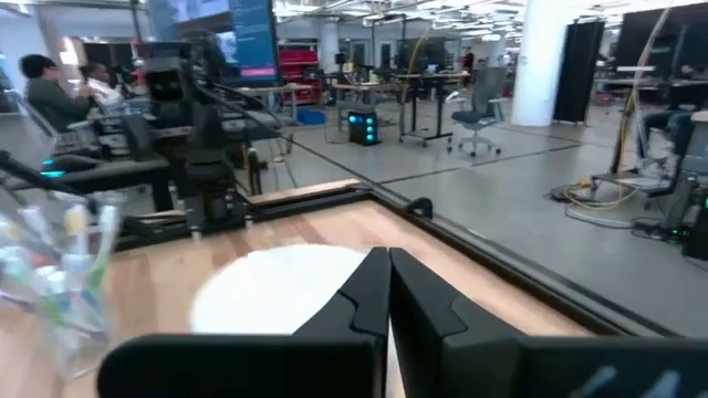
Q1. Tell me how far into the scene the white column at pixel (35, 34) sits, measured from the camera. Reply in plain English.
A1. The range from the camera to the white column at pixel (35, 34) is 160.6 in.

